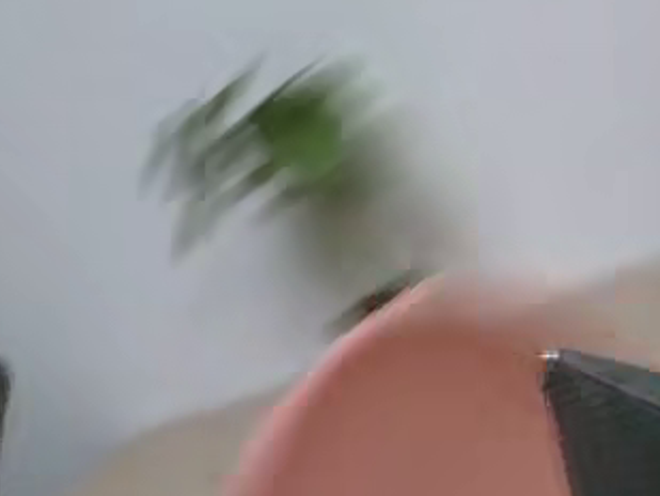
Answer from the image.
nearer item, the spot at (330,133) vs the spot at (75,105): the spot at (330,133)
distance from the spot at (75,105) to the spot at (330,133): 29.0 cm
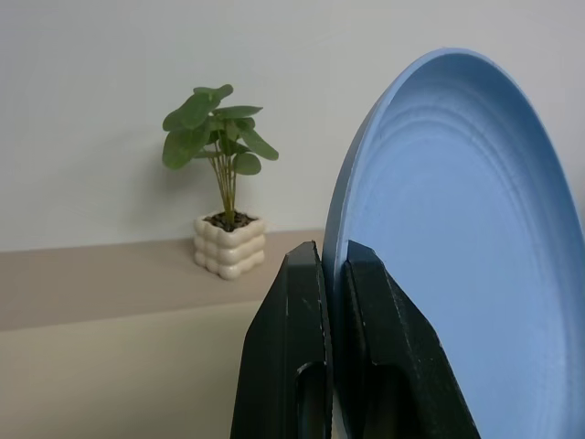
nearer item, the spot at (391,254) vs the small potted plant at pixel (224,187): the spot at (391,254)
distance from the small potted plant at pixel (224,187) to the spot at (330,252): 47.1 cm
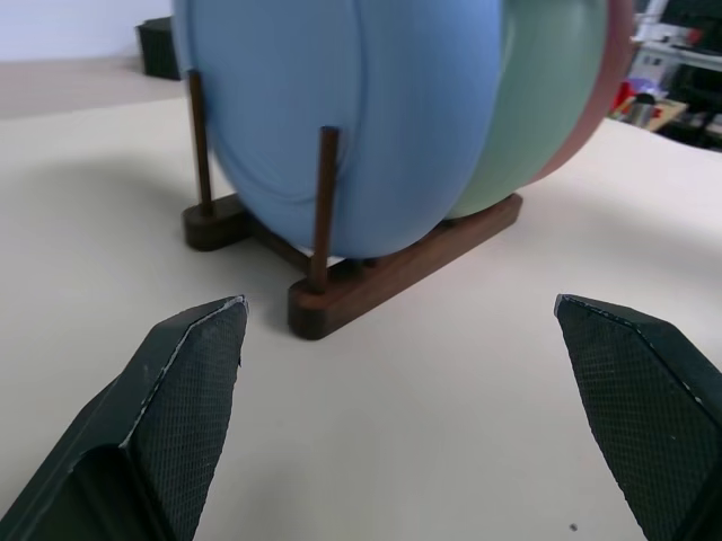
nearer item, the blue plate at pixel (361,113) vs the spot at (319,319): the blue plate at pixel (361,113)
distance from the spot at (253,174) to the blue plate at pixel (361,113): 8.3 cm
